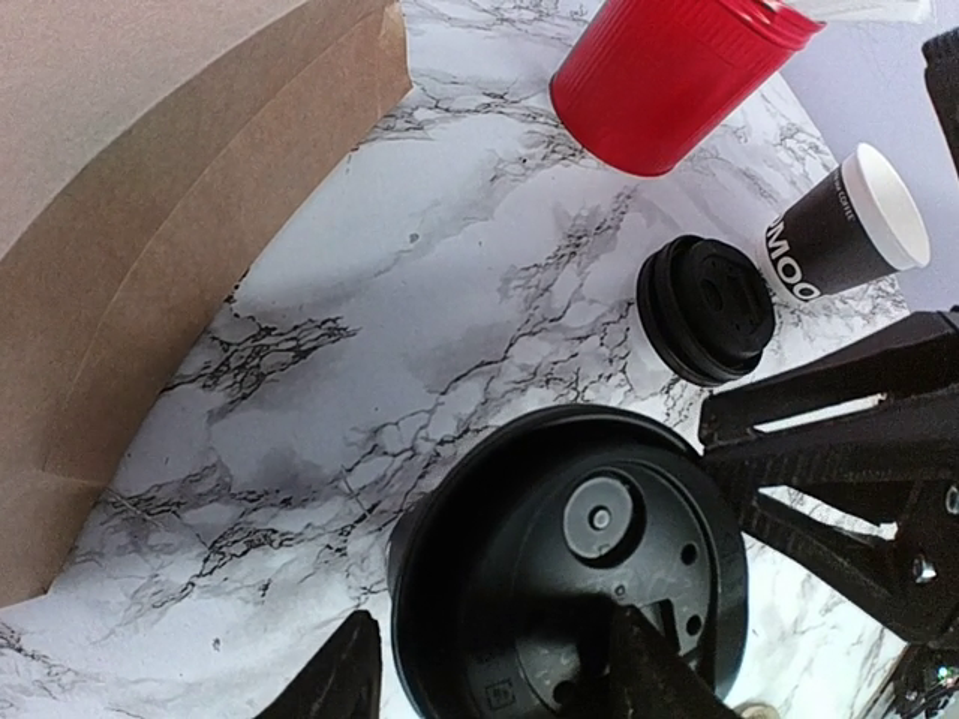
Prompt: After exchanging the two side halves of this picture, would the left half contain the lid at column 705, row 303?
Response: Yes.

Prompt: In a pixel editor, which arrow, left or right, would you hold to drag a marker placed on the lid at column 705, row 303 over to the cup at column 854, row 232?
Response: Right.

